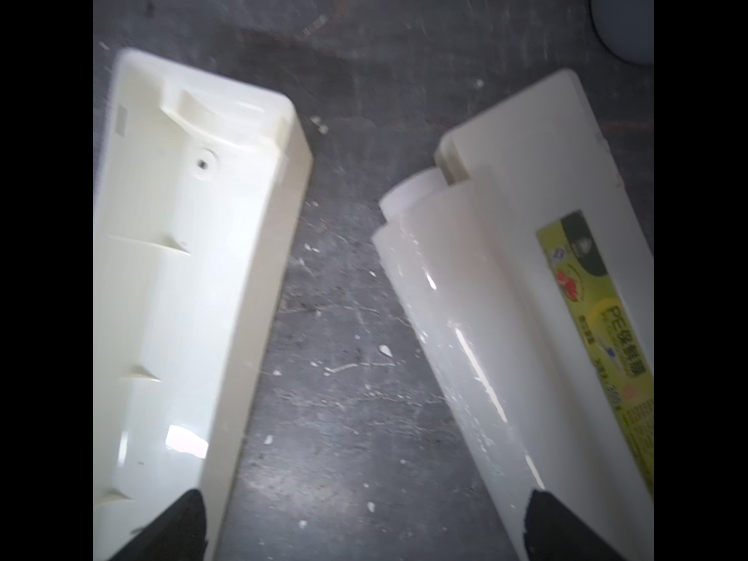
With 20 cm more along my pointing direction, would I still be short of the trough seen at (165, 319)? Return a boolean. false
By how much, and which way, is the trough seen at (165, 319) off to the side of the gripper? Estimate: 15.0 cm left.
